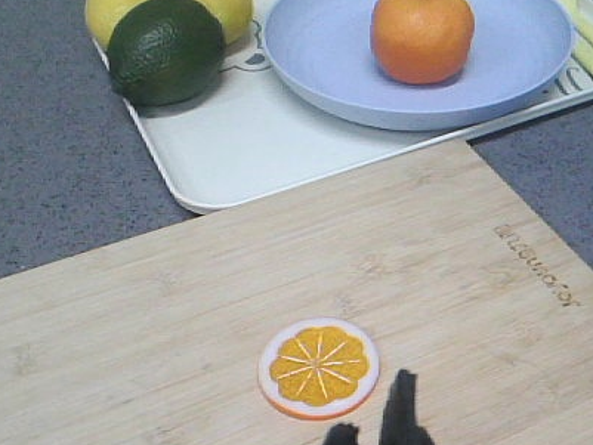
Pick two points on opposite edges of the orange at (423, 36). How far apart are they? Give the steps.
Physical size ≈ 6.8 cm
Opposite edges: (371, 36), (470, 36)
Size in pixels = 470 - 371 = 99 px
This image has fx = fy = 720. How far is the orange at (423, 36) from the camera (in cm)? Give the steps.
Distance from the camera = focal length * physical size / size in pixels = 720 * 6.8 / 99 = 49.5 cm
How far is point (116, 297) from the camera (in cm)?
37.7
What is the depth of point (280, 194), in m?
0.434
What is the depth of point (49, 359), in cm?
35.0
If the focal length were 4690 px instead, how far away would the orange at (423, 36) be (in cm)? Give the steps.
Distance from the camera = focal length * physical size / size in pixels = 4690 * 6.8 / 99 = 322.1 cm
